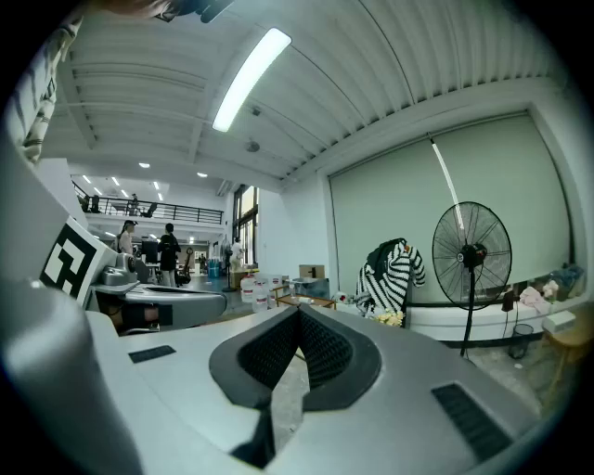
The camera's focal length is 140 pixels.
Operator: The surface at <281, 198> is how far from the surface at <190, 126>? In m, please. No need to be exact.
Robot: About 2.2 m, straight-line.
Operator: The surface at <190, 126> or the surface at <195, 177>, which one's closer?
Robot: The surface at <190, 126>, I think.
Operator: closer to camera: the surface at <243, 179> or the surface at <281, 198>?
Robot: The nearer one is the surface at <243, 179>.
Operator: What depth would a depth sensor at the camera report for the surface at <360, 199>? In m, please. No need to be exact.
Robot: 2.0 m or so.
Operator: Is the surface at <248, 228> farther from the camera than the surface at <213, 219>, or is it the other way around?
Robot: The more distant is the surface at <213, 219>.
